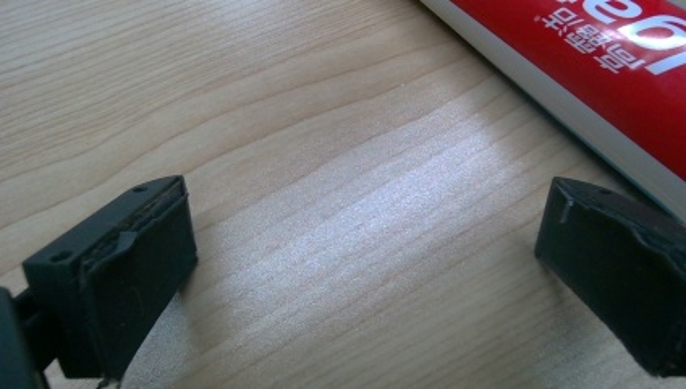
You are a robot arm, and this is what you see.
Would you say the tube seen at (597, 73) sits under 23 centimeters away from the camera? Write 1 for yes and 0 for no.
1
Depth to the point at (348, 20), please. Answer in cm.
It's about 13.2 centimeters away.
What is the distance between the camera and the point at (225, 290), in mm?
Maybe 94 millimeters.
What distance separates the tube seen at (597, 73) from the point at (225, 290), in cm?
It's about 11.4 centimeters.
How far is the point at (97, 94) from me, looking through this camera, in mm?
Depth: 117 millimeters.
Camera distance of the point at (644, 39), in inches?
The depth is 3.4 inches.
